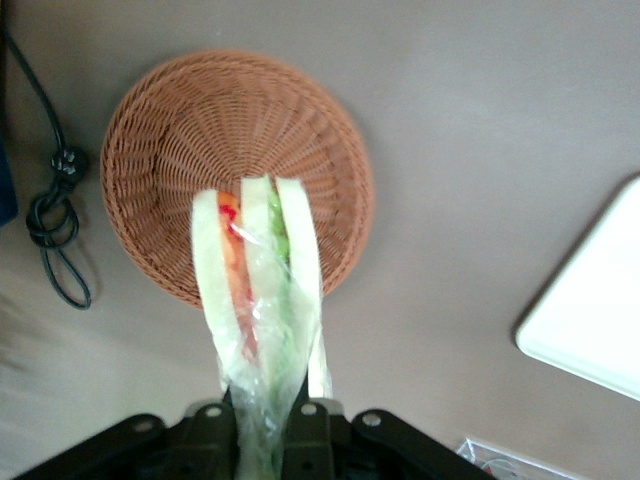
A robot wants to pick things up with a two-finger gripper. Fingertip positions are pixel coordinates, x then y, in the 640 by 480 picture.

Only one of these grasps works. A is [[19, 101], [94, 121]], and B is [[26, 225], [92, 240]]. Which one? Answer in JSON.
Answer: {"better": "B", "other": "off_balance"}

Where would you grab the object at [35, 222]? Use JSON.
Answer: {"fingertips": [[44, 183], [82, 247]]}

